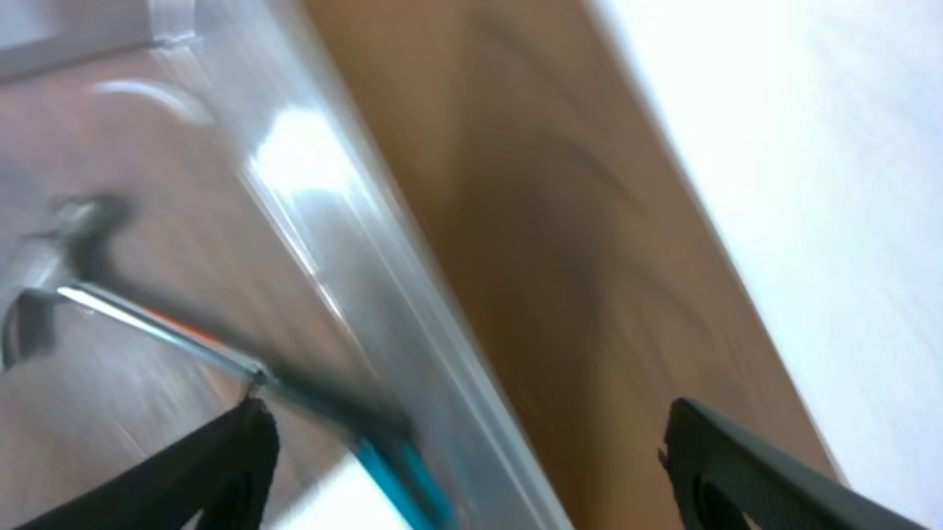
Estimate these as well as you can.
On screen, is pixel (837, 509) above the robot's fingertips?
no
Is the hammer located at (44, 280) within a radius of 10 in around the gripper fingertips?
yes
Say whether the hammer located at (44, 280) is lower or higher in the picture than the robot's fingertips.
higher
